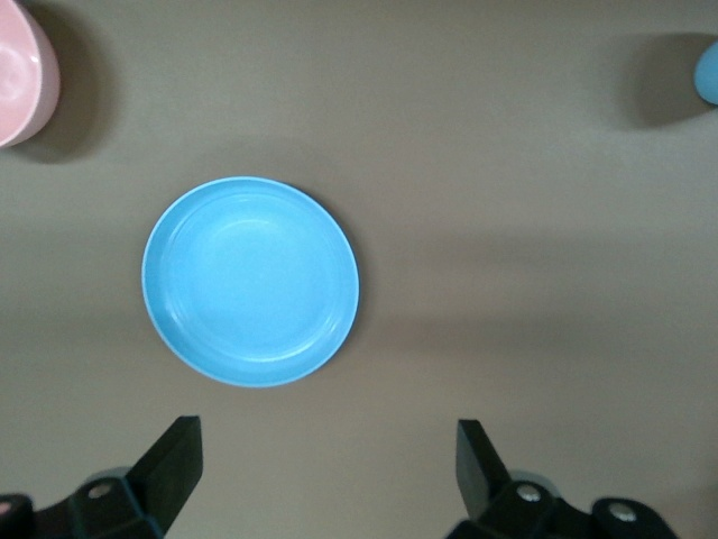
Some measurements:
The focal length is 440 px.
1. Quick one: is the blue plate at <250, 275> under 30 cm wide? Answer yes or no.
yes
